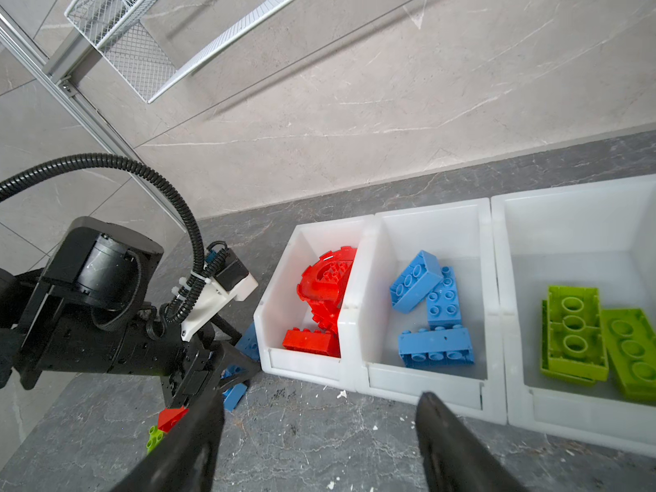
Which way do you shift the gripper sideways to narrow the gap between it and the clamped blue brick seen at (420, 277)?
right
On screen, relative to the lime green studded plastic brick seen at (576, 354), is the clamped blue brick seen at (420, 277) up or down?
up
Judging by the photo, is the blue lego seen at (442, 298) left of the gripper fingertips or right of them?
right
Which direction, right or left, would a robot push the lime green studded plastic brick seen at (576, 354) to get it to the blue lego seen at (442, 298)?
left
